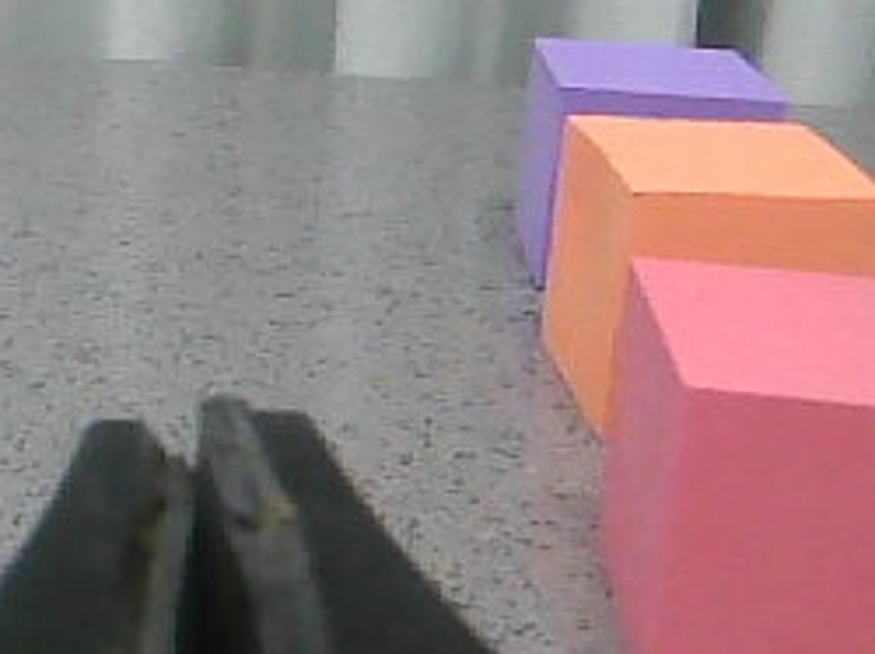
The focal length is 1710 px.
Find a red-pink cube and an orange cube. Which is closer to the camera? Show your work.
Red-pink cube: at (834, 463), depth ≈ 27.9 cm
Orange cube: at (771, 197), depth ≈ 37.8 cm
Compare the depths: 27.9 < 37.8
Closer: red-pink cube
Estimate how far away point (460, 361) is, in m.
0.433
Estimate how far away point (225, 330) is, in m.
0.444
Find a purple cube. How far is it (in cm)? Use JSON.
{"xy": [642, 78], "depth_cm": 48.4}
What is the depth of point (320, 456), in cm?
11.2
